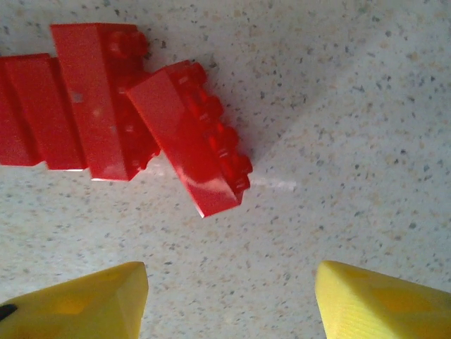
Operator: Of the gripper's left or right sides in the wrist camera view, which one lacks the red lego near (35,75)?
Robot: right
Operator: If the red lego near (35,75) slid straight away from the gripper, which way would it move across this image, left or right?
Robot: left
